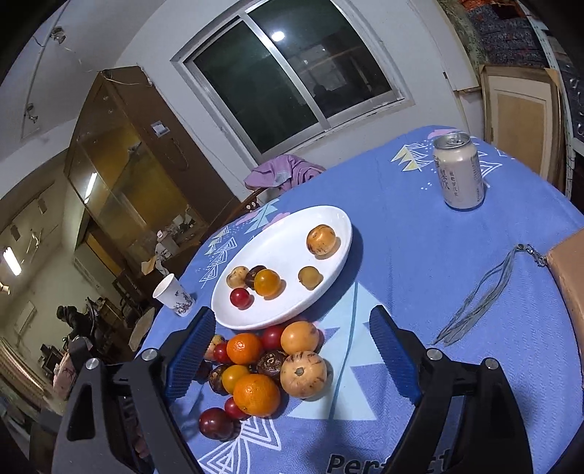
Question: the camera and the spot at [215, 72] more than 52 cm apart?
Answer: Yep

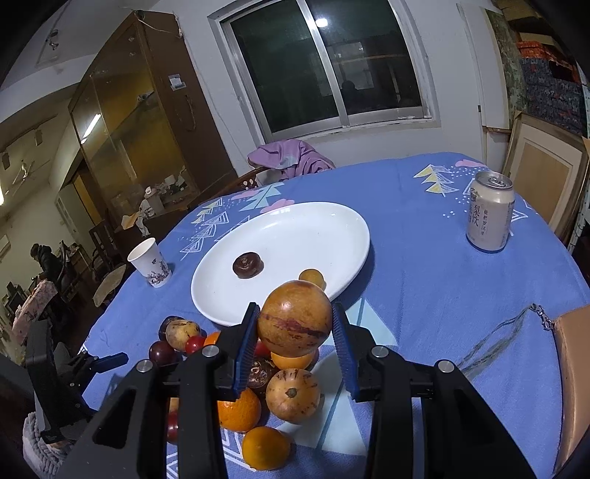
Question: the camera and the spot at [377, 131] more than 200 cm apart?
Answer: Nope

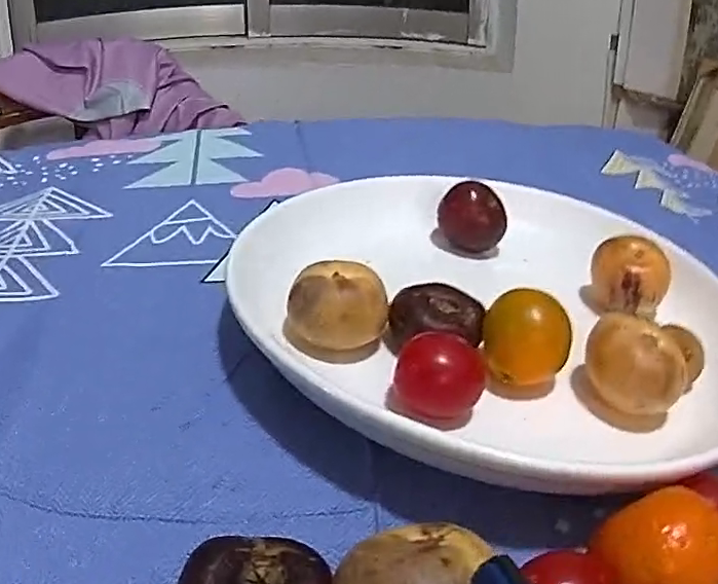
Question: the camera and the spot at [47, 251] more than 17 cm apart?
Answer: Yep

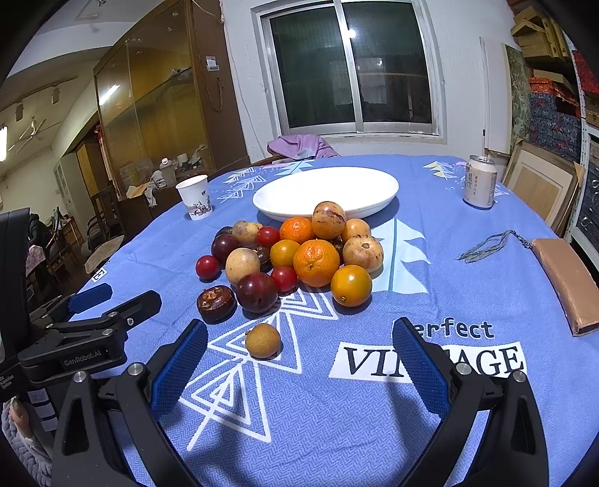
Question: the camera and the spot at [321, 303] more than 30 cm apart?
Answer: Nope

